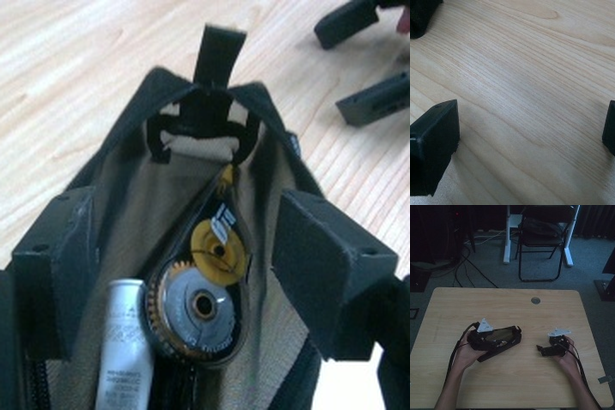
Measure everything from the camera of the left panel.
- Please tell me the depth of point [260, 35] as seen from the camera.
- I'd say 0.305 m.
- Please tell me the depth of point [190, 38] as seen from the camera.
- I'd say 0.292 m.
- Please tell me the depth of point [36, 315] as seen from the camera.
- I'd say 0.070 m.
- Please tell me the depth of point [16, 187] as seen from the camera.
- I'd say 0.202 m.
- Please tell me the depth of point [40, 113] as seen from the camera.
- I'd say 0.233 m.
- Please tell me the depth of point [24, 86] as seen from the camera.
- I'd say 0.245 m.
